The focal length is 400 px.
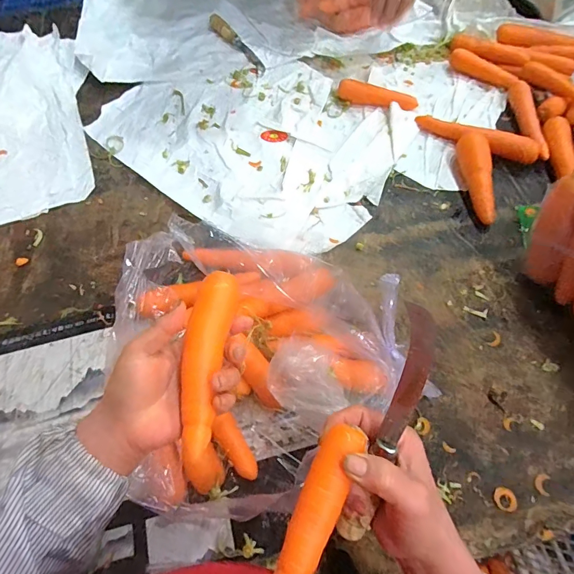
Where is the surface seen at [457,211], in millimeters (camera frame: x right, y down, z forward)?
(268, -119, 634)

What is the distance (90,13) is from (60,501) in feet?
3.297

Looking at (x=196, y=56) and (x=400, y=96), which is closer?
(x=400, y=96)

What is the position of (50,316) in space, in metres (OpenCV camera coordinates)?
(-0.337, 0.043, 0.575)

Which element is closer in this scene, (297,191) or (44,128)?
(297,191)

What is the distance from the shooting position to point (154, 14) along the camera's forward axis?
0.892m

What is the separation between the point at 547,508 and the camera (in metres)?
0.448

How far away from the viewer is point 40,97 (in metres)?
0.782

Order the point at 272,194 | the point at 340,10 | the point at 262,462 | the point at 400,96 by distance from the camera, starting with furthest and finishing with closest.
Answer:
the point at 340,10 > the point at 400,96 > the point at 272,194 > the point at 262,462

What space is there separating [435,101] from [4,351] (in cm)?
81.3

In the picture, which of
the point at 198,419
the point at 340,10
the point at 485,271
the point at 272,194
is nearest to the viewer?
the point at 198,419

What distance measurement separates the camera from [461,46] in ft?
2.572

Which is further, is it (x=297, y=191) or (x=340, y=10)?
(x=340, y=10)

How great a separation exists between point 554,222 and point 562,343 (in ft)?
0.552

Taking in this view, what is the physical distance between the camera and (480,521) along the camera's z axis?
0.447 metres

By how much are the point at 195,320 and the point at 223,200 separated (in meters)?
0.328

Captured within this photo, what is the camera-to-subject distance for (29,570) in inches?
11.45

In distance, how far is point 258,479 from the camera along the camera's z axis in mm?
454

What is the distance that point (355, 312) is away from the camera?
1.521 feet

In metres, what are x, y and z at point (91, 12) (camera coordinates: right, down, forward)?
(-0.433, -0.609, 0.896)

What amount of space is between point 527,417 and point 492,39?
27.57 inches

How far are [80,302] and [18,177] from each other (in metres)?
0.297

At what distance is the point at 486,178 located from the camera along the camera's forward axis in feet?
2.032
